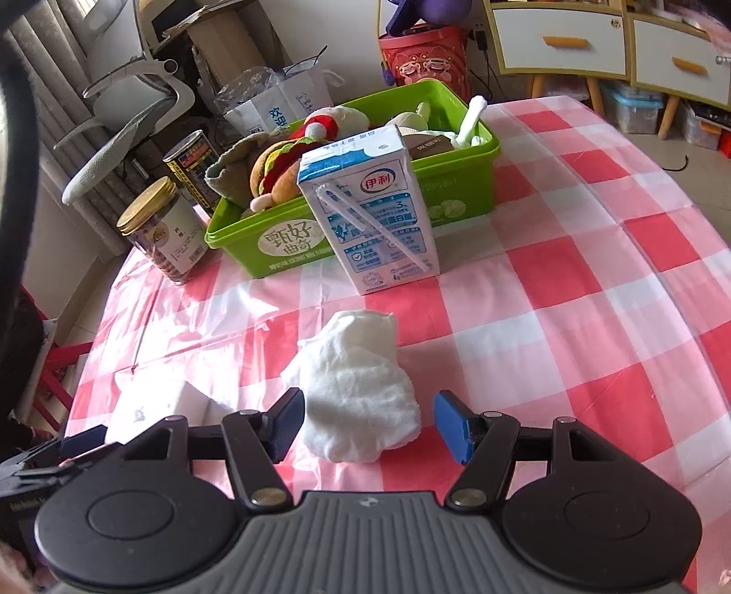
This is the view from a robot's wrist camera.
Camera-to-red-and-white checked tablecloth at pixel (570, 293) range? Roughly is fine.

About 20 centimetres.

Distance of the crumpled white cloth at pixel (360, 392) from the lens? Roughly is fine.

About 15 centimetres.

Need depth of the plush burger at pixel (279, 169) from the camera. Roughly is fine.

About 24 centimetres.

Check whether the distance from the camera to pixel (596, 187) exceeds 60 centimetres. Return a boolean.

False

